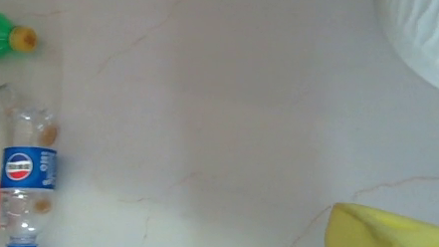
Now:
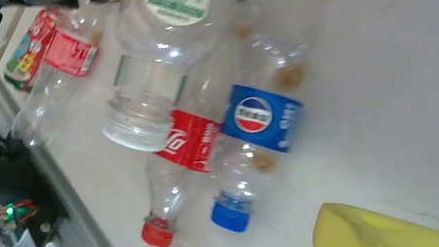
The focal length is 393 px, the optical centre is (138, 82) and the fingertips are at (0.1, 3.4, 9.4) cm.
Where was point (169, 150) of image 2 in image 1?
out of view
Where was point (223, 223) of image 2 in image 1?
out of view
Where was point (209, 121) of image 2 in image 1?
out of view
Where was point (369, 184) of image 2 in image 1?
[110, 194]
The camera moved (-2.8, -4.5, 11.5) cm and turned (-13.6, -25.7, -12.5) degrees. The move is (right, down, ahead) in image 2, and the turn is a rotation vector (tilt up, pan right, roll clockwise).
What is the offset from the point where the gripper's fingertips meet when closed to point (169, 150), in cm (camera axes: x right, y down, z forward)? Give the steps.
Same point in image 1: out of view, so can't triangulate
Depth by eye ≈ 34.1 cm
Right of the camera = (x − centre x) × depth ÷ focal length = (169 − 138) × 34.1 ÷ 393 = 2.7 cm
Down from the camera = (y − centre y) × depth ÷ focal length = (150 − 82) × 34.1 ÷ 393 = 5.9 cm
From the fingertips = (right, down, depth) − fingertips = (2.7, 5.9, 34.1) − (0.1, 3.4, 9.4) = (2.6, 2.5, 24.7) cm
Between the fingers? no
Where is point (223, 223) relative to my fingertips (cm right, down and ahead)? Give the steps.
Same point in image 1: out of view, so can't triangulate
Depth by eye ≈ 30.9 cm
Right of the camera = (x − centre x) × depth ÷ focal length = (223 − 138) × 30.9 ÷ 393 = 6.7 cm
Down from the camera = (y − centre y) × depth ÷ focal length = (223 − 82) × 30.9 ÷ 393 = 11.1 cm
From the fingertips = (right, down, depth) − fingertips = (6.7, 11.1, 30.9) − (0.1, 3.4, 9.4) = (6.6, 7.7, 21.5) cm
Between the fingers? no
